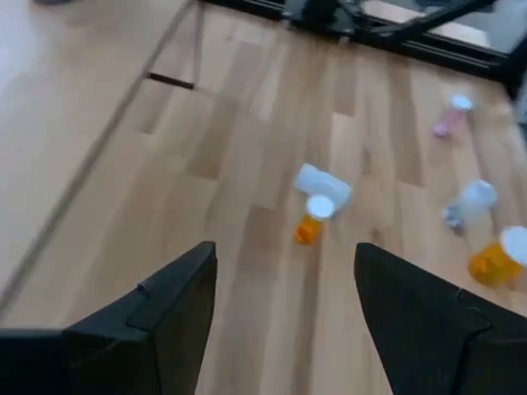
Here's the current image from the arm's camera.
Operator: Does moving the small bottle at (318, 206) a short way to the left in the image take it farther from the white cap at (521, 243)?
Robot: yes
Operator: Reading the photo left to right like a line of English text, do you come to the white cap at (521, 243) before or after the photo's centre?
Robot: after
